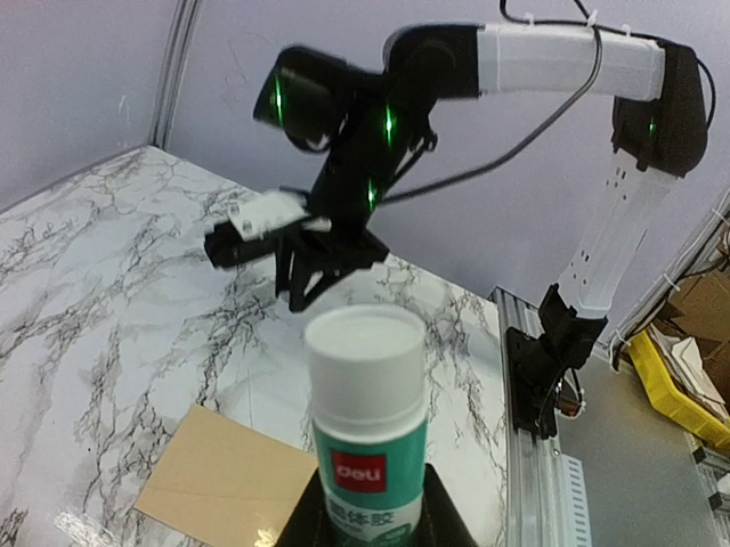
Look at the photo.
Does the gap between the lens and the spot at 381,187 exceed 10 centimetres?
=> yes
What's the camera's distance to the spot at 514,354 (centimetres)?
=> 53.3 centimetres
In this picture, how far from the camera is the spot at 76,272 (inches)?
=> 13.5 inches
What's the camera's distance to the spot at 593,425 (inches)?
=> 19.1 inches
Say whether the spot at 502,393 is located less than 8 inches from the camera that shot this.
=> no
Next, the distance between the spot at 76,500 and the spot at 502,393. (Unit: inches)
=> 18.6 inches
